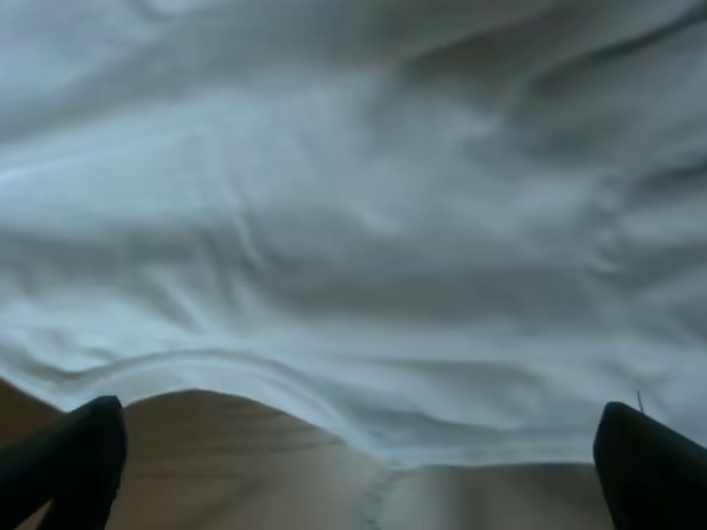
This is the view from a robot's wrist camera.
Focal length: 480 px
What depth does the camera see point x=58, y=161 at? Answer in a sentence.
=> The z-distance from the camera to point x=58, y=161 is 0.245 m.
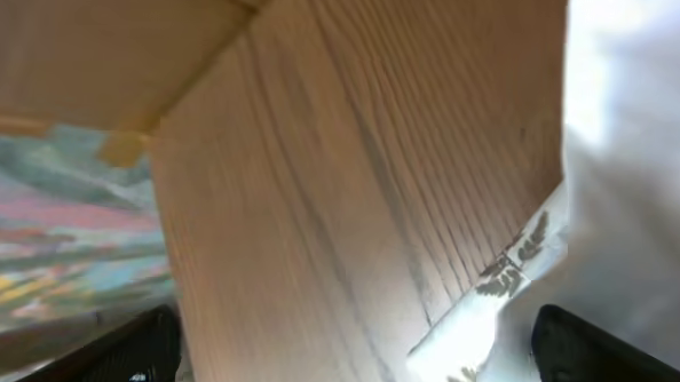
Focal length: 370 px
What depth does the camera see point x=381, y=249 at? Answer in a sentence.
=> The z-distance from the camera to point x=381, y=249 is 0.227 m.
